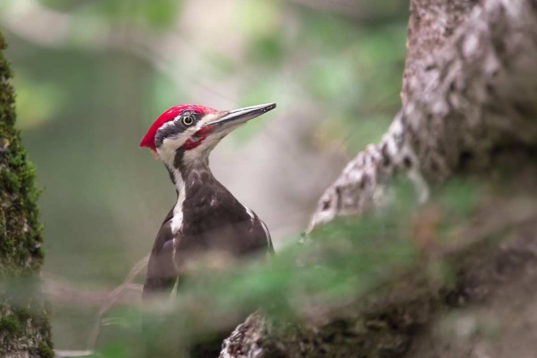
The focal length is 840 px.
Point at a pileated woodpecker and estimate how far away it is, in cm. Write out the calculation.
Location: (199, 193)
Edges: (170, 290), (202, 106)
Size in pixels = √((202 - 170)² + (290 - 106)²) = 187 px
True size ≈ 14.0 cm
Depth = focal length × true size / size in pixels = 840 × 14.0 / 187 = 62.9 cm
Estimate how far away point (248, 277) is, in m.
0.394
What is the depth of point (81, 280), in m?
0.403
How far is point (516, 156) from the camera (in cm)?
39.3
